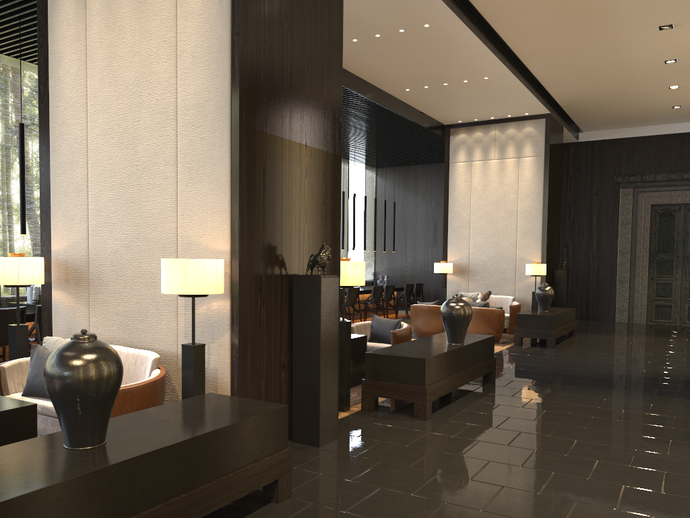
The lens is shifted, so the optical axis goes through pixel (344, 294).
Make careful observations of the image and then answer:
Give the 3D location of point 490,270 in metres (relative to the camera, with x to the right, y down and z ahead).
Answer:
(2.95, -0.49, 12.06)

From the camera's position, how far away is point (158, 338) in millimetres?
4264

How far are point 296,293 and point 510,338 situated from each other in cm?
716

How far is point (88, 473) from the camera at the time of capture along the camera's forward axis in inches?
87.2

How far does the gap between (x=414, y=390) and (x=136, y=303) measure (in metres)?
2.32

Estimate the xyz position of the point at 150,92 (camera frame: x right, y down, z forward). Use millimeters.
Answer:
(-1370, -1424, 4204)

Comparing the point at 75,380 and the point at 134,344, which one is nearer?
the point at 75,380

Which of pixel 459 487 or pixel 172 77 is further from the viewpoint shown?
pixel 172 77

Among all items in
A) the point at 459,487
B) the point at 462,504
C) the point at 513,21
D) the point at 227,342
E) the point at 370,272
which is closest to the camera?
the point at 462,504

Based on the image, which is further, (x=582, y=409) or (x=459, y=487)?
(x=582, y=409)

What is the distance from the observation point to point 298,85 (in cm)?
431

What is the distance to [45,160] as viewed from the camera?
4.84 metres

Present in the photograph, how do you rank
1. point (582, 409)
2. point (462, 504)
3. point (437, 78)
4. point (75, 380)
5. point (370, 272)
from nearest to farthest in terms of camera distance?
point (75, 380)
point (462, 504)
point (582, 409)
point (437, 78)
point (370, 272)

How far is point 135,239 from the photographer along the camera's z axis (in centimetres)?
434

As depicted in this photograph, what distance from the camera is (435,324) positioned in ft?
33.2

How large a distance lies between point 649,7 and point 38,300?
8.14 meters

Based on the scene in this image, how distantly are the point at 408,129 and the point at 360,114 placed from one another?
1.46m

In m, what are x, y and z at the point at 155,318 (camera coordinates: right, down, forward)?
(-1.36, 0.17, 4.27)

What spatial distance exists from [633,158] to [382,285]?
634cm

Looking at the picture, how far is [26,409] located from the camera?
321cm

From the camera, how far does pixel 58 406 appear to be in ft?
7.99

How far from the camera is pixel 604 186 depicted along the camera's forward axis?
1369cm

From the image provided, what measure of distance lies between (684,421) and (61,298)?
207 inches
